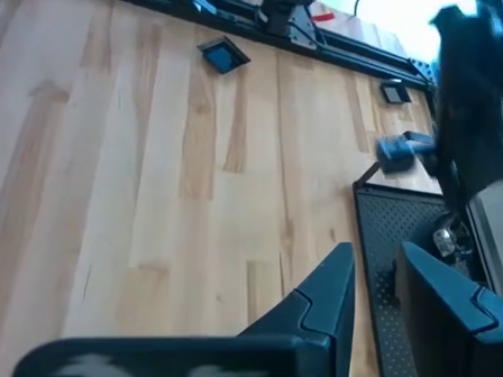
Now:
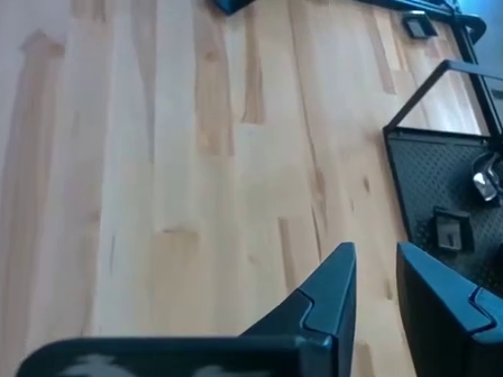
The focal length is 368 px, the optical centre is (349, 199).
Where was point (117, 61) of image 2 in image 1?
[115, 108]
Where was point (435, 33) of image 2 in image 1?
[409, 99]
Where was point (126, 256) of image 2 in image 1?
[99, 288]
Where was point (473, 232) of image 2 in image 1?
hidden
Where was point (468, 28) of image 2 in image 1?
[440, 97]
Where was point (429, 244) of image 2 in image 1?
[387, 293]
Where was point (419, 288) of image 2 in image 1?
on the gripper
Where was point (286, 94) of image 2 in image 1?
[267, 147]
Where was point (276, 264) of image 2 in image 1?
[240, 304]
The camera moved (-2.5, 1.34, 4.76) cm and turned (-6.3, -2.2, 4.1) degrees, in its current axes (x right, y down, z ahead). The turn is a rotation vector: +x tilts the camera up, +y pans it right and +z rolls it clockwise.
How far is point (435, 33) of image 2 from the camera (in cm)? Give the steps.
Match in image 1: (409, 99)
Lens distortion: small
With the camera's turn undone = (409, 99) rotated by (6.3, 2.2, -4.1) degrees = (417, 48)
Parallax in x = 417 − 435 = -18 px
Pixels from centre = 417 − 349 = 68 px
Depth = (focal length × move right − pixels from centre × move ahead) ÷ parallax = (368 × (-2.5) − 68 × 4.76) ÷ (-18) = (-920 − 323.68) ÷ (-18) = -1243.68 ÷ (-18) = 69.1 cm
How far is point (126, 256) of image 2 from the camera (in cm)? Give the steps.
Match in image 1: (99, 288)
Lens distortion: small
With the camera's turn undone = (99, 288) rotated by (6.3, 2.2, -4.1) degrees = (130, 261)
Parallax in y = 261 − 256 = 5 px, too small to triangulate
Estimated depth ≈ 35.1 cm
